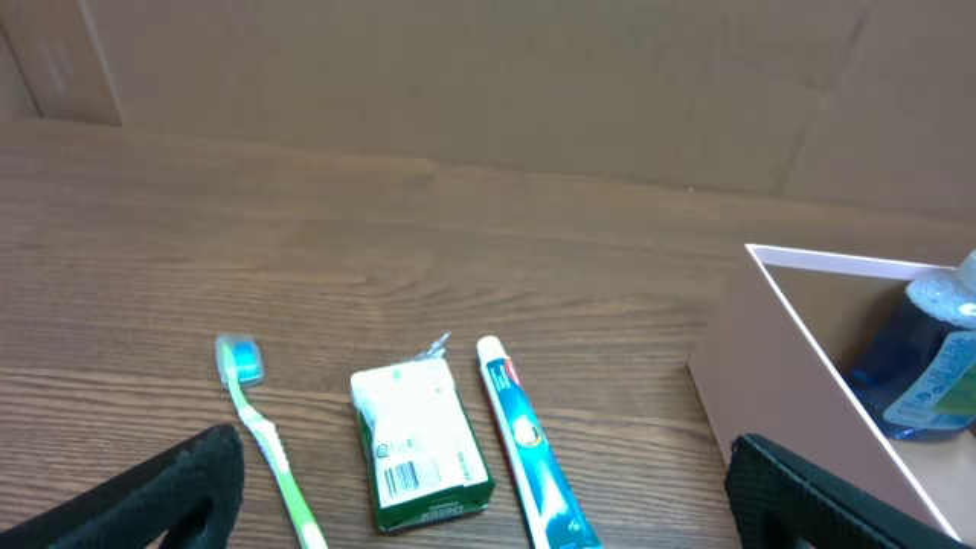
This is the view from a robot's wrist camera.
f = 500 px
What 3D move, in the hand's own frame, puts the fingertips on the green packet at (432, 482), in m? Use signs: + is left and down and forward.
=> 0.026, 0.115, 0.093
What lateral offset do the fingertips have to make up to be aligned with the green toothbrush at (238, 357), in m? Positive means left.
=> 0.153
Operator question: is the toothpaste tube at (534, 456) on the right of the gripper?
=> yes
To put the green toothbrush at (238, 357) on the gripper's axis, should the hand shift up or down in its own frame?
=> down
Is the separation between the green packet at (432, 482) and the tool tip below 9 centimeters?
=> no
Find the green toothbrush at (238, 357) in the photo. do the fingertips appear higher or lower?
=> lower
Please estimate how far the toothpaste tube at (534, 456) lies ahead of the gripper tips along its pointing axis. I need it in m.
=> 0.121
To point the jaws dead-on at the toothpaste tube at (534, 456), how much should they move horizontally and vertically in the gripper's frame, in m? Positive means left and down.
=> -0.024, 0.128
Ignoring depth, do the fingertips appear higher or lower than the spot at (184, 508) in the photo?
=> higher
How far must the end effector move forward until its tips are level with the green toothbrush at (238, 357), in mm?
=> 177
